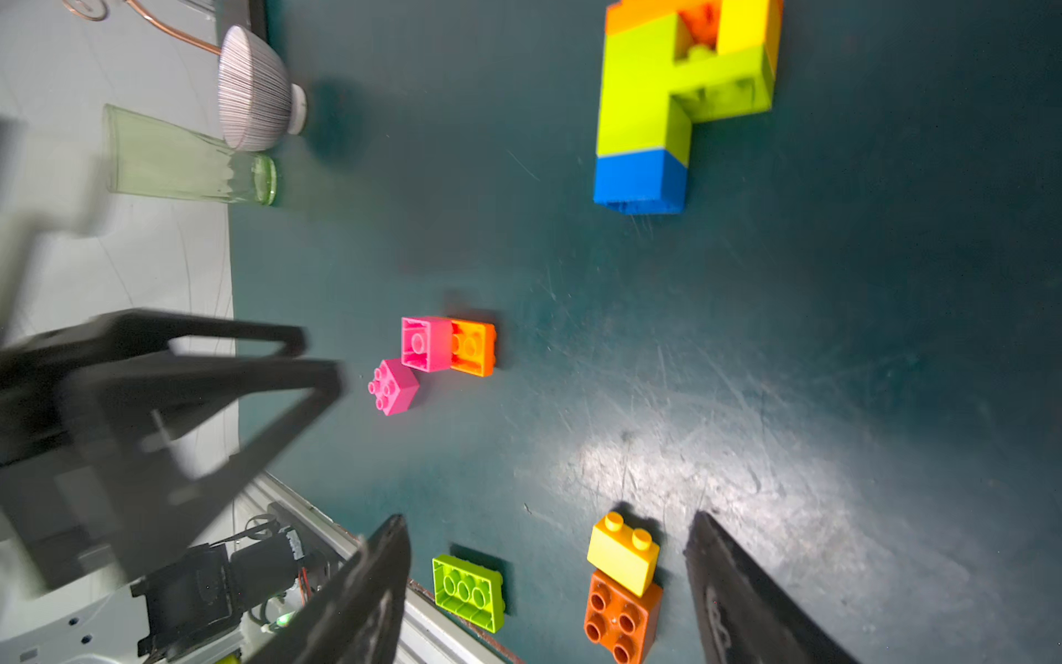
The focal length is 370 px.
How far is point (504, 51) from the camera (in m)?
0.247
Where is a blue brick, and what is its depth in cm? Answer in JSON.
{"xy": [639, 185], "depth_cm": 16.1}
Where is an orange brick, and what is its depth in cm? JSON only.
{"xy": [621, 616], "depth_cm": 18.4}
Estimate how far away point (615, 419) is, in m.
0.206
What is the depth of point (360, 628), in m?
0.081
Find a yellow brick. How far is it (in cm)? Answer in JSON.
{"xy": [625, 551], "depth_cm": 18.9}
